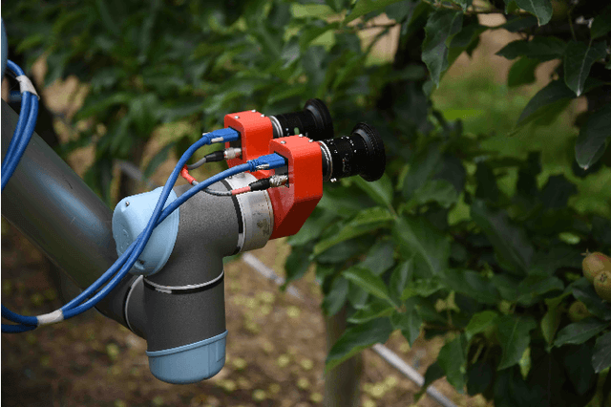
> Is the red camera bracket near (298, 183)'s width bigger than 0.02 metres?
Yep.
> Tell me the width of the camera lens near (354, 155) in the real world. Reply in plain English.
About 0.049 metres.
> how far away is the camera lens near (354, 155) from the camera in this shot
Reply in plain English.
It's 0.792 metres away.
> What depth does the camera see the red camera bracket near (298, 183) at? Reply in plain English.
About 0.754 metres from the camera.
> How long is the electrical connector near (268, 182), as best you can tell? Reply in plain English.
I'd say 0.035 metres.
